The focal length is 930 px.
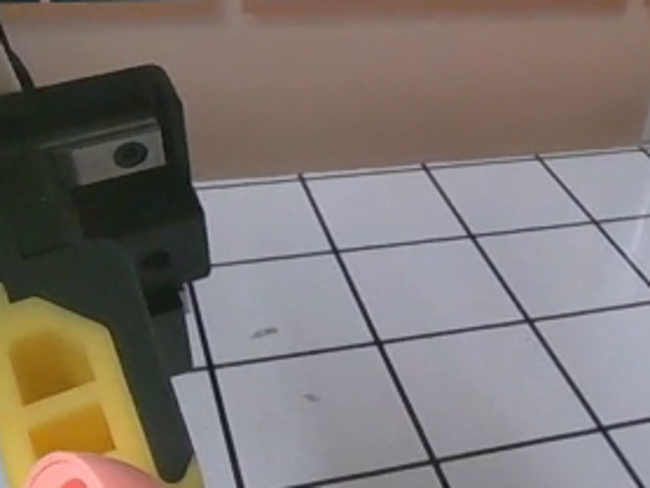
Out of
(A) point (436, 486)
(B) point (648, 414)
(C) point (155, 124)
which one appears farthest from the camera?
(B) point (648, 414)

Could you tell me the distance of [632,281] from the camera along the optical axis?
24.24 inches

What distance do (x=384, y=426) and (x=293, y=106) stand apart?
0.35 metres

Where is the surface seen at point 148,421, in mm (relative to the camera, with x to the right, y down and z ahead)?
(-25, 26, 135)

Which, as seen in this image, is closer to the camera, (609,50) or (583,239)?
(583,239)

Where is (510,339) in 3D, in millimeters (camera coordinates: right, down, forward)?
(115, 59, 561)

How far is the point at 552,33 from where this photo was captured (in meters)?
0.80

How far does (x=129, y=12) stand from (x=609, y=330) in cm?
41.1

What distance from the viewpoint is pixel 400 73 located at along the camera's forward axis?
77.8 cm

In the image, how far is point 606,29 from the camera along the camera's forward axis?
2.650ft

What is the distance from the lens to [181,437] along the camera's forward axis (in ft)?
0.44

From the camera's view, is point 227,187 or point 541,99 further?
point 541,99

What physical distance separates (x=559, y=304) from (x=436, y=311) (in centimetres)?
8.4

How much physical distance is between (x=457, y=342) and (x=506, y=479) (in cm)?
11.2

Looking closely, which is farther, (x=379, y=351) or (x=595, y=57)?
(x=595, y=57)

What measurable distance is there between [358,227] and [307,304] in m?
0.10

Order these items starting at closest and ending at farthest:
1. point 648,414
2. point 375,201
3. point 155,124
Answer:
point 155,124
point 648,414
point 375,201

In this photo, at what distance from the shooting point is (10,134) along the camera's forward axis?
0.16 metres

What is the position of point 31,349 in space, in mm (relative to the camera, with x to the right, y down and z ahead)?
(-42, 16, 138)

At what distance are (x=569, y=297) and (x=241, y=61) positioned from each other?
31.9 centimetres

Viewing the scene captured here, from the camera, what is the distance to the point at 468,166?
744 millimetres

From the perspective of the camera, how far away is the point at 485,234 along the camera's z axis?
661 mm

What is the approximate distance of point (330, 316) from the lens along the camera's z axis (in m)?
0.57
